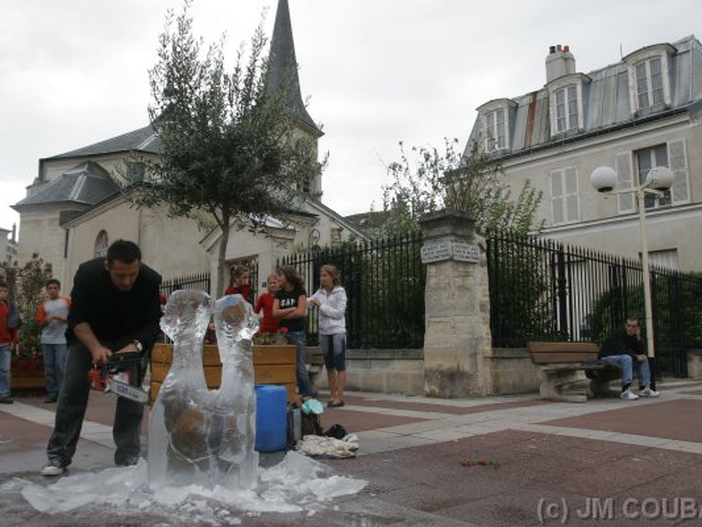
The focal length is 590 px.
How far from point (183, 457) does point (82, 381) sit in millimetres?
1087

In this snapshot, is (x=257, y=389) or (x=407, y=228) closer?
(x=257, y=389)

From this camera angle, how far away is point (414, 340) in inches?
388

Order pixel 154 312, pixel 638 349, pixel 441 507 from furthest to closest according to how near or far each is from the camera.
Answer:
pixel 638 349 > pixel 154 312 > pixel 441 507

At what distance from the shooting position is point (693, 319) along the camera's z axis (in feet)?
52.9

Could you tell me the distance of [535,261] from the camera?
33.5 feet

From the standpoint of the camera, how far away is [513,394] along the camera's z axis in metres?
9.08

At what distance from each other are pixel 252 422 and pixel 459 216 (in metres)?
6.03

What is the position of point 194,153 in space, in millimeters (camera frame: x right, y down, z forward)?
(-2526, -1773, 9573)

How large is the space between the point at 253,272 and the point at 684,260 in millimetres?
14400

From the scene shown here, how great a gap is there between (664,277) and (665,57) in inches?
409

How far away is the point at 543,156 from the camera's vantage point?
22895mm

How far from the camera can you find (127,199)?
11309 millimetres

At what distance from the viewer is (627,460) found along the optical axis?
427cm

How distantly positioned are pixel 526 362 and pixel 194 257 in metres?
15.6

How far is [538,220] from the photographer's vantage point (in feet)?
75.5

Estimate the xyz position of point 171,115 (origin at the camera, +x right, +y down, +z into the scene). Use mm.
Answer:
(-2996, -2479, 9937)

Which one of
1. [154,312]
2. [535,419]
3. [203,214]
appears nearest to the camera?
[154,312]

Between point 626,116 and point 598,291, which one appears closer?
point 598,291

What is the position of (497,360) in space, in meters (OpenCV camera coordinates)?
(2.22, 1.47, 8.95)

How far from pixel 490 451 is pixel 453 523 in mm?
1886

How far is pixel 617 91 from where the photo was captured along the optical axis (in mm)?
21793

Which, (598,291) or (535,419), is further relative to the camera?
(598,291)
